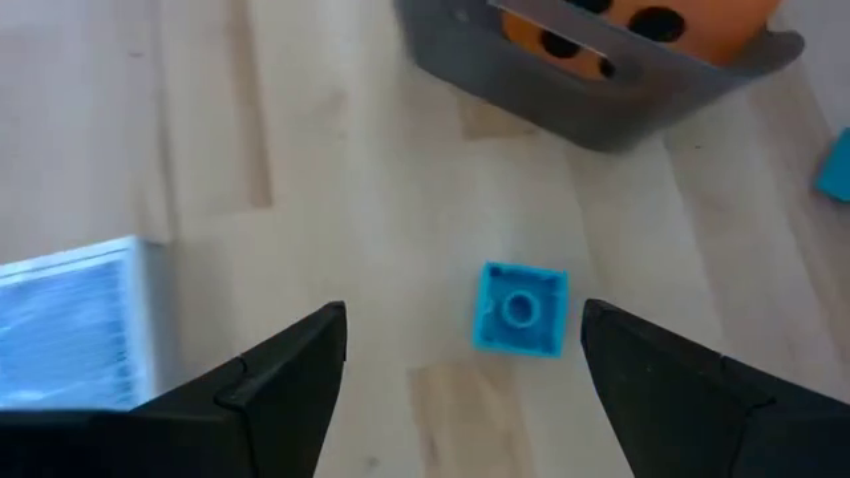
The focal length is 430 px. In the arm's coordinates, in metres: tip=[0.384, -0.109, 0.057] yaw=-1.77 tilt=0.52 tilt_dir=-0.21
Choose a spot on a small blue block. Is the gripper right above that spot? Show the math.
Small blue block: pixel (519, 310)
Going straight down, the gripper lands at: (452, 318)
Gap right in the image ≈ 0.025 m
Gap up in the image ≈ 0.004 m
Image right, in the arm's axes = (cos(yaw), sin(yaw)) = (cos(-1.77), sin(-1.77)) = (-0.198, -0.980)
Image up, in the arm's axes = (-sin(yaw), cos(yaw)) = (0.980, -0.198)
Move = gap right × image right + gap up × image up = 0.025 × (-0.198, -0.980) + 0.004 × (0.980, -0.198) = (-0.001, -0.025) m
Goal = tip + move = (0.384, -0.109) + (-0.001, -0.025) = (0.383, -0.134) m
Distance to move = √((-0.001)² + (-0.025)²) = 0.025 m
Lined up (within 0.02 m)? 0.025 ≥ 0.02, so no
